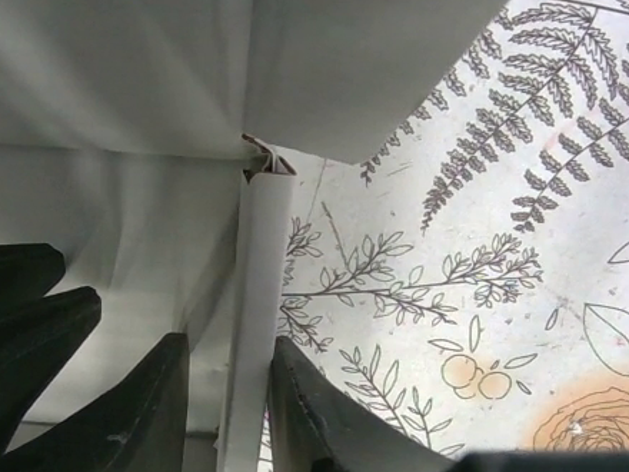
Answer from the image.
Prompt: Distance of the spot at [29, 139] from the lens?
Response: The spot at [29, 139] sits about 12.8 cm away.

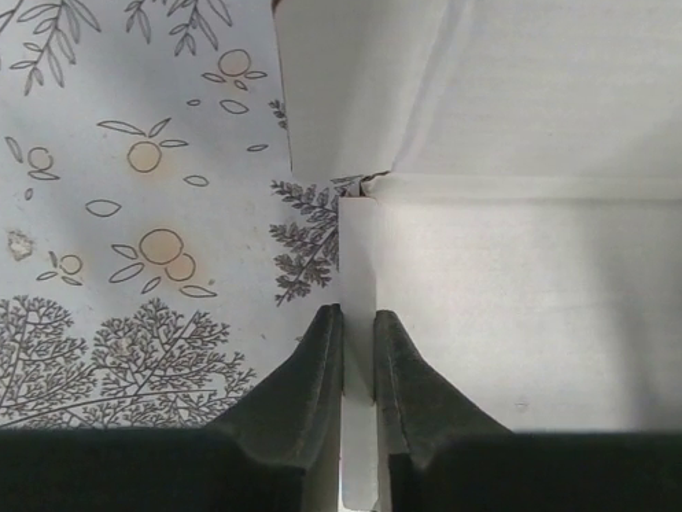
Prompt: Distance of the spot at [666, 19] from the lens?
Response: The spot at [666, 19] sits about 8.0 cm away.

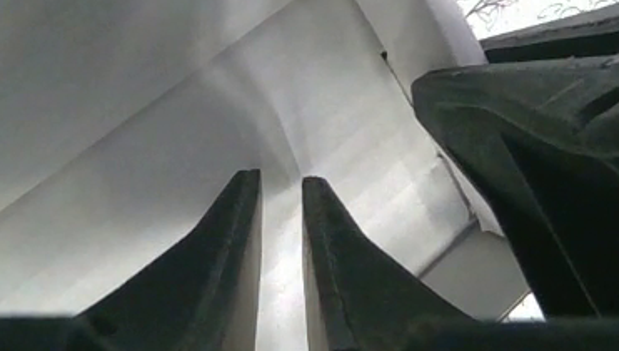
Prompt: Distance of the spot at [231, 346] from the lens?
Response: The spot at [231, 346] sits about 9.1 cm away.

